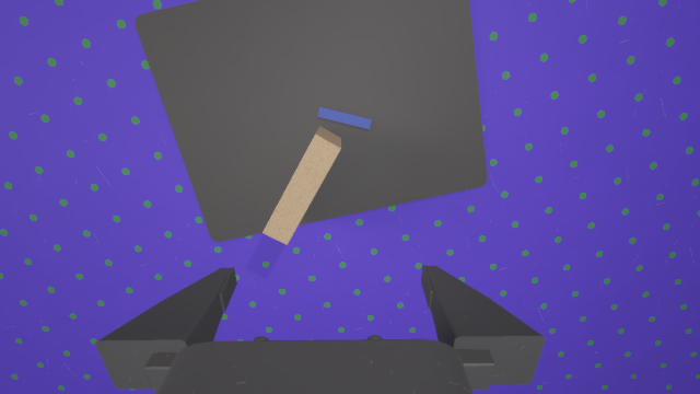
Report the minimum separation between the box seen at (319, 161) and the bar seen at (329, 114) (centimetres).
1.0 centimetres
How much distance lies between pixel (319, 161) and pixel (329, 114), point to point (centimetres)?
9.3 centimetres
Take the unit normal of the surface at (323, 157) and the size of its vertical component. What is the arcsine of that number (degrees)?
90 degrees
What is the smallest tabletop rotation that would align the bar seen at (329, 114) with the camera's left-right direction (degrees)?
14 degrees
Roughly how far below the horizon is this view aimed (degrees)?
73 degrees
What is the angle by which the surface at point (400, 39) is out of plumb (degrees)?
90 degrees
